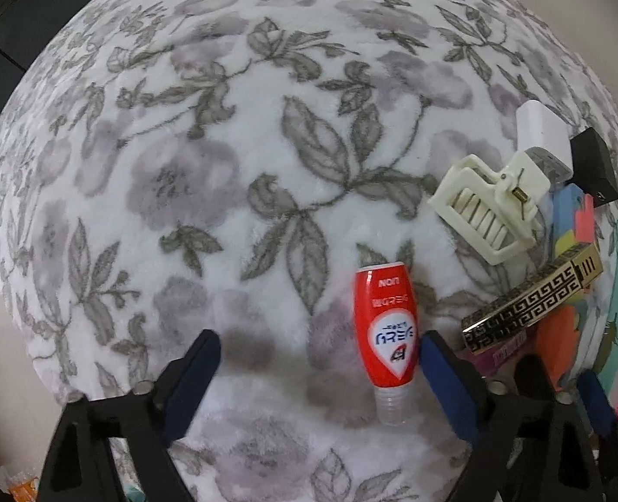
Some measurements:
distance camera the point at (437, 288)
11.7cm
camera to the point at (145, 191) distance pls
12.6cm
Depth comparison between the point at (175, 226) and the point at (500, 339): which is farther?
the point at (175, 226)
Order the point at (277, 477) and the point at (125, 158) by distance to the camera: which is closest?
the point at (277, 477)
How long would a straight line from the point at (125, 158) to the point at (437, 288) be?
19.1cm
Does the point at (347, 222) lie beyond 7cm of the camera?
yes
